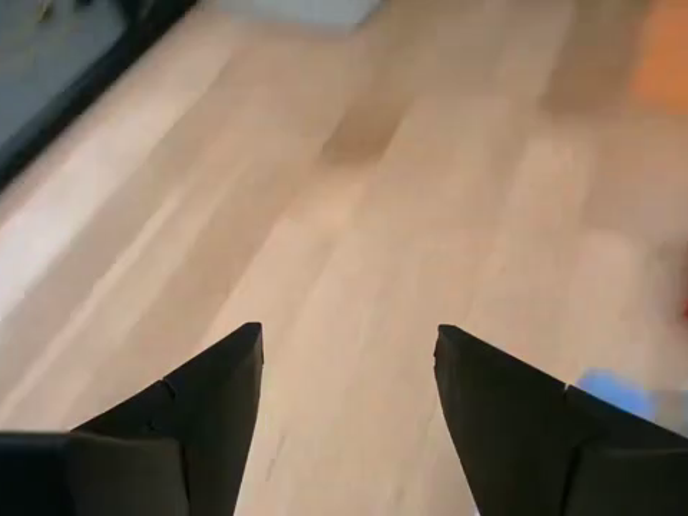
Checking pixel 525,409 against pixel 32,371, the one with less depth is pixel 525,409.
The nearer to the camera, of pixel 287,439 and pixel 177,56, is pixel 287,439.
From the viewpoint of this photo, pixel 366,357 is 26.5 cm away.
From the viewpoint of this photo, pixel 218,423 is 6.9 cm away.
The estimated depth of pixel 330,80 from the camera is 41.2 cm.
